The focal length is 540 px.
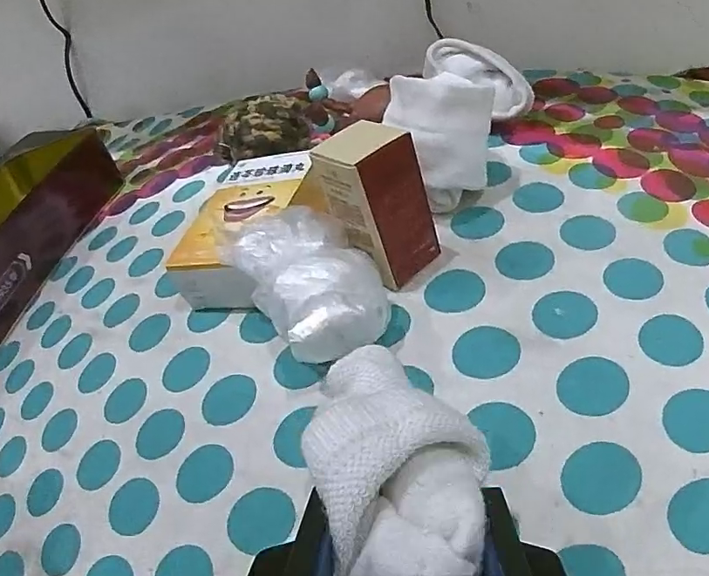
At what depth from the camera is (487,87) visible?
0.22m

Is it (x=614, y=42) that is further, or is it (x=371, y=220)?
(x=614, y=42)

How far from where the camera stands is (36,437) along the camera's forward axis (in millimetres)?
224

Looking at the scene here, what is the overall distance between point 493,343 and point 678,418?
2.79 inches

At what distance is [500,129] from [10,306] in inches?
12.74

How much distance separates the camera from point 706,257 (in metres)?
0.19

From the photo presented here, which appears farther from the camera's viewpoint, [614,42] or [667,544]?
[614,42]

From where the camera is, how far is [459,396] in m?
0.17

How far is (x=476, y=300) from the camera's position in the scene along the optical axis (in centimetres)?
20.4

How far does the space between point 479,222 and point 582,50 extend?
0.20 m

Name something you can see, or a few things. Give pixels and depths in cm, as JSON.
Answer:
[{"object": "dotted bedspread", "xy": [627, 386], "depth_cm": 15.7}, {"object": "rolled white sock", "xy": [409, 499], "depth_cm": 9.9}]

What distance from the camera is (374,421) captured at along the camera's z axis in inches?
4.23

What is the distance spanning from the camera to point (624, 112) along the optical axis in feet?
0.92

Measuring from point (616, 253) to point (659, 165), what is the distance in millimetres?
77

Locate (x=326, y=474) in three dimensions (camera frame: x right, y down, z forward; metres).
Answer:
(-0.006, 0.037, 0.102)

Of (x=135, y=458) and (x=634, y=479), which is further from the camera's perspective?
(x=135, y=458)

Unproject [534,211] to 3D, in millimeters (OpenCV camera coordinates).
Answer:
(81, -37, 234)

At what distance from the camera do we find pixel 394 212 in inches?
7.88
